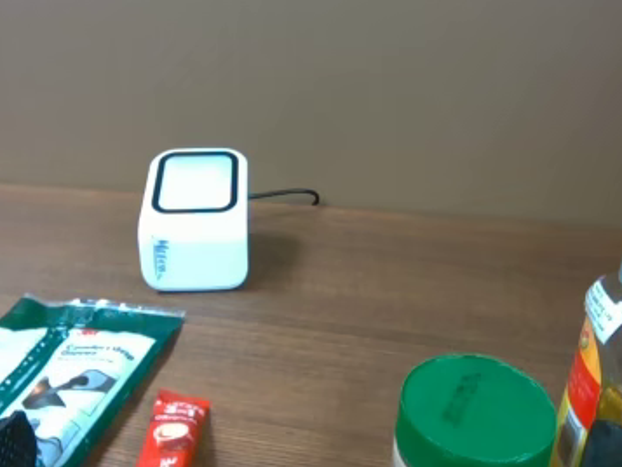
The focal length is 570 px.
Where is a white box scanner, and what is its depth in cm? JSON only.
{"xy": [196, 196], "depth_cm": 47.8}
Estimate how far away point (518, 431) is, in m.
0.210
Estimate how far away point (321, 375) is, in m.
0.380
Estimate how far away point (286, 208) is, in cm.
62.3
